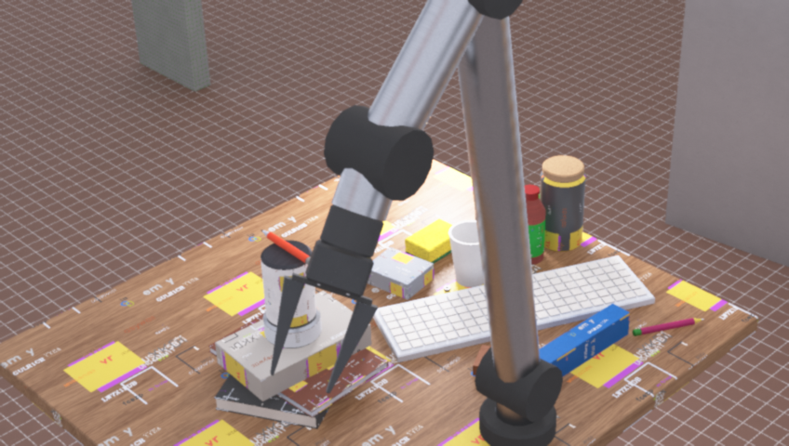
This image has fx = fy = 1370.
### Distance from camera to the jar near 563,202: does it exceed 1 meter? Answer yes or no.
yes

### Distance from camera to the keyboard near 468,312: does it exceed 0.91 meters? Answer yes or no.
yes

### Distance from camera to the box near 294,363: does it exceed 4.7 meters? Answer yes or no.
no

### Distance from camera to the sponge near 430,242: does it exceed 1.7 meters? Answer yes or no.
yes

### Distance from camera to the spot at 525,360: does it exceed 3 meters? Answer yes or no.
no

### Distance from camera to the spot at 306,301: does it exceed 5 meters? Answer yes or no.
no

### What is the distance between the sponge near 430,242 and the jar near 563,202, measured point to point in metres? Digits only.
0.23

### When you look at this photo, can you tell me which of the two, the spot at 568,86 or the spot at 316,385, is positioned farther away from the camera that took it?
spot at 568,86

